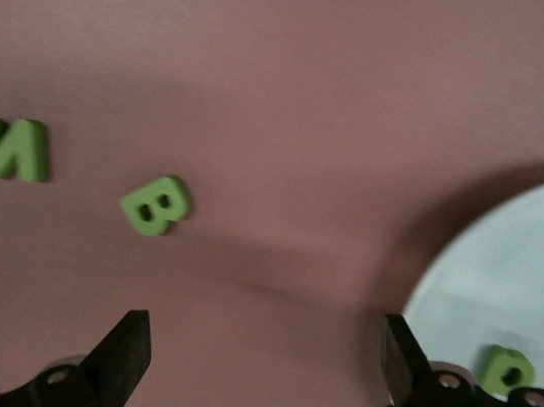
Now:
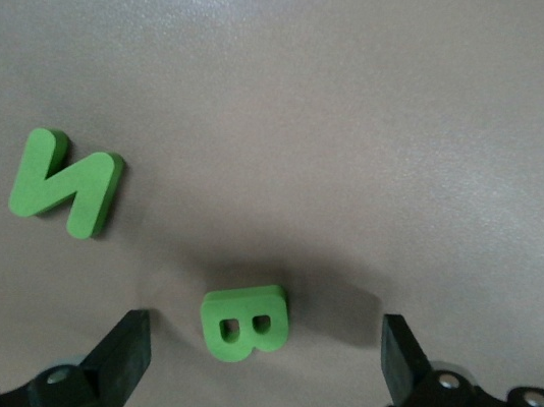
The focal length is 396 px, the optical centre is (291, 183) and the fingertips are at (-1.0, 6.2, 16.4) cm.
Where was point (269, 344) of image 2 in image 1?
[176, 214]
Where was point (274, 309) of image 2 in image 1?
[167, 188]
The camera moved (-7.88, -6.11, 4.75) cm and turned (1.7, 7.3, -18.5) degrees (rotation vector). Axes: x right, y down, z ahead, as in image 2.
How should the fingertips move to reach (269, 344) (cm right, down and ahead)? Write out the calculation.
In image 1: (176, 214)
Lens distortion: small
Without the rotation = (176, 214) rotated by (-1.7, -7.3, 18.5) degrees = (113, 179)
Shift in y = 179 - 344 = -165 px
Pixels from centre = 179 - 183 = -4 px
Depth = (focal length * move down - pixels from centre * move ahead) / shift = (396 * (-6.11) - (-4) * 4.75) / (-165) = (-2419.56 - (-19)) / (-165) = -2400.56 / (-165) = 14.5 cm
Right of the camera = (x - centre x) * depth / focal length = (269 - 291) * 14.5 / 396 = -0.8 cm
Down from the camera = (y - centre y) * depth / focal length = (344 - 183) * 14.5 / 396 = 5.9 cm
From the fingertips = (right, down, depth) - fingertips = (-0.8, 5.9, 14.5) - (-1.0, 6.2, 16.4) = (0.2, -0.3, -1.9) cm
Would the fingertips close on that exact spot? yes
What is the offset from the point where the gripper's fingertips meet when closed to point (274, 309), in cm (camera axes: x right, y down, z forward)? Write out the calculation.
In image 1: (167, 188)
Lens distortion: small
Without the rotation = (167, 188) rotated by (-1.7, -7.3, 18.5) degrees = (113, 150)
Shift in x = 113 - 274 = -161 px
Pixels from centre = 113 - 291 = -178 px
Depth = (focal length * move right - pixels from centre * move ahead) / shift = (396 * (-7.88) - (-178) * 4.75) / (-161) = (-3120.48 - (-845.5)) / (-161) = -2274.98 / (-161) = 14.1 cm
Right of the camera = (x - centre x) * depth / focal length = (274 - 291) * 14.1 / 396 = -0.6 cm
Down from the camera = (y - centre y) * depth / focal length = (309 - 183) * 14.1 / 396 = 4.5 cm
From the fingertips = (right, down, depth) - fingertips = (-0.6, 4.5, 14.1) - (-1.0, 6.2, 16.4) = (0.4, -1.7, -2.3) cm
Would the fingertips close on that exact spot? no
